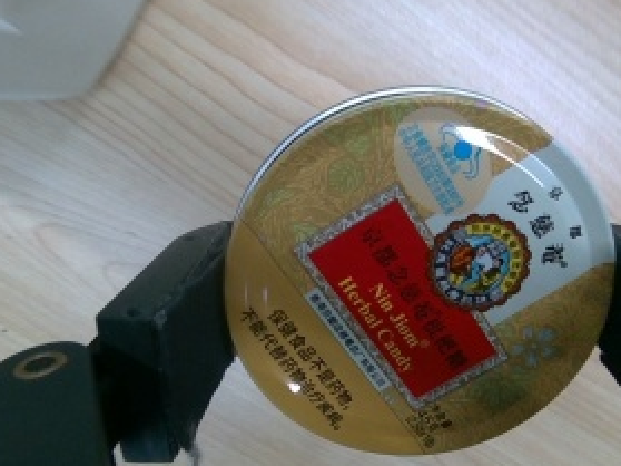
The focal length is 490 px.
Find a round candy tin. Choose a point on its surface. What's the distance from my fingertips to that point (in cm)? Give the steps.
Where the fingertips would meet: pixel (411, 253), depth ≈ 11.2 cm
Round candy tin: pixel (421, 253), depth ≈ 7.1 cm
Forward = object depth - fingertip depth = 7.1 - 11.2 = -4.1 cm
Right of the fingertips ≈ -0.2 cm
Down from the fingertips ≈ -0.2 cm
Distance = √(forward² + right² + down²) = √((-4.1)² + (-0.2)² + (-0.2)²) = 4.1 cm
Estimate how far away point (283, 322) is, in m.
0.074
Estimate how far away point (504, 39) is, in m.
0.179
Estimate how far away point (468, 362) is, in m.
0.078
